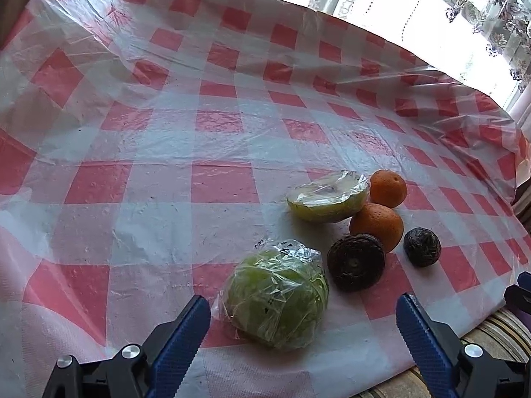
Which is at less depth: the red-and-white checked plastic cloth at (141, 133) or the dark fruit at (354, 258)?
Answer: The dark fruit
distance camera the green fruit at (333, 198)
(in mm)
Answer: 189 mm
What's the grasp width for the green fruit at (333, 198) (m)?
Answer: 0.062 m
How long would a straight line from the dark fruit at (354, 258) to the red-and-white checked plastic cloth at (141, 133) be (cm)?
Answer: 24.2 cm
